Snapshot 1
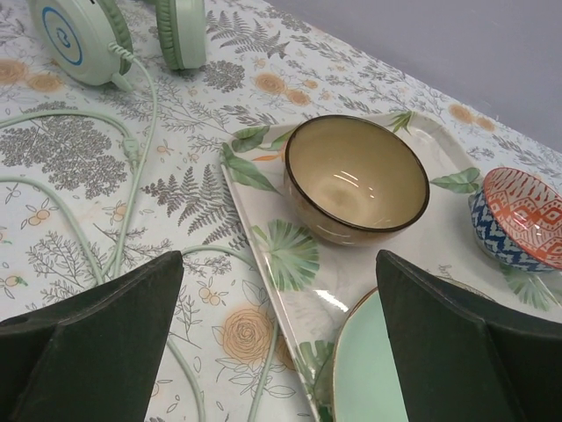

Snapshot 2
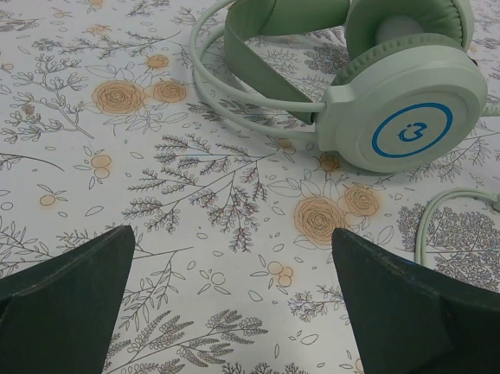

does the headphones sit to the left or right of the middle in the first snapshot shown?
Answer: Left.
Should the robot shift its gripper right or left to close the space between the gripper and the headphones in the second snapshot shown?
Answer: Right.
